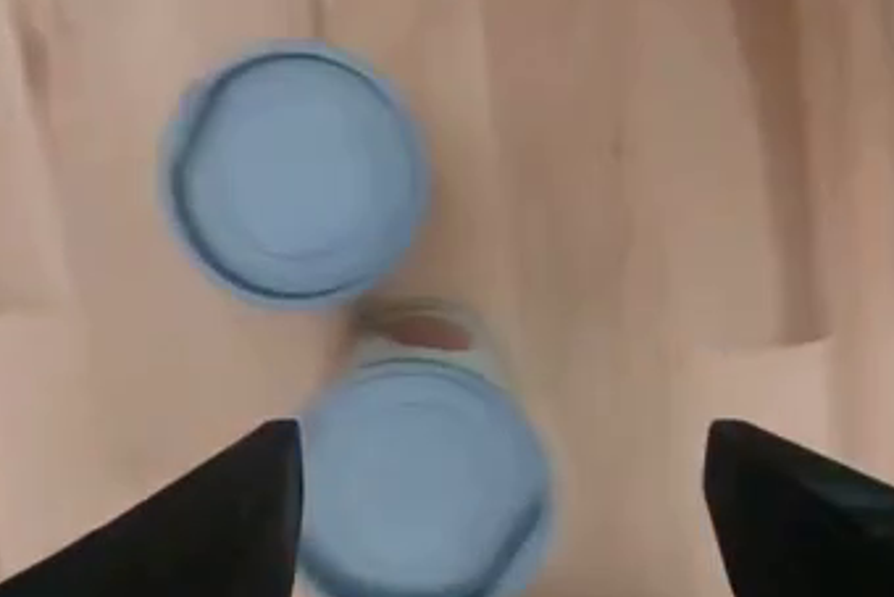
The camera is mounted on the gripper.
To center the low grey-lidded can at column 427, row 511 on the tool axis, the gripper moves 1.2 cm left and 5.3 cm down.
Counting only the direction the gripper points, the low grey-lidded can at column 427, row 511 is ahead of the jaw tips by 6.4 cm.
